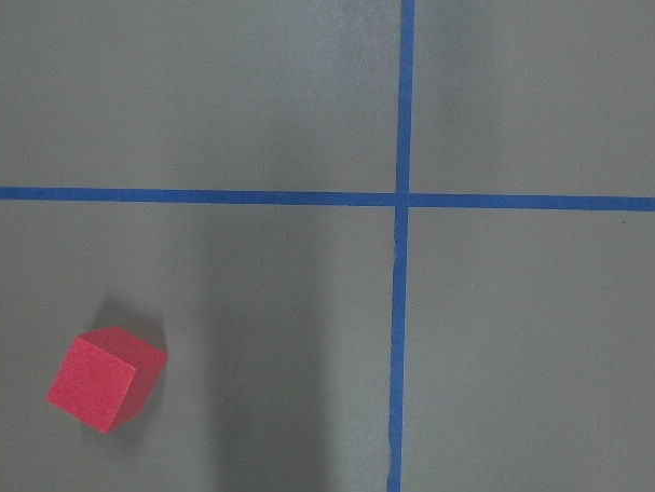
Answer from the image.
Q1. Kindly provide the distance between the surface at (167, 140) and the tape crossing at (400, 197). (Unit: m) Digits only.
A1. 0.185

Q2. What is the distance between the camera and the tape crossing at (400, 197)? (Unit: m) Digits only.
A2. 0.373

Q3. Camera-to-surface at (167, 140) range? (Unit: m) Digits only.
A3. 0.388

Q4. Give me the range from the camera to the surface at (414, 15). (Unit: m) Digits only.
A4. 0.374

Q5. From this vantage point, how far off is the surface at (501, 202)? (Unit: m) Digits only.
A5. 0.367

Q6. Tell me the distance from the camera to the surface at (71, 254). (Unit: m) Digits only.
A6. 0.394

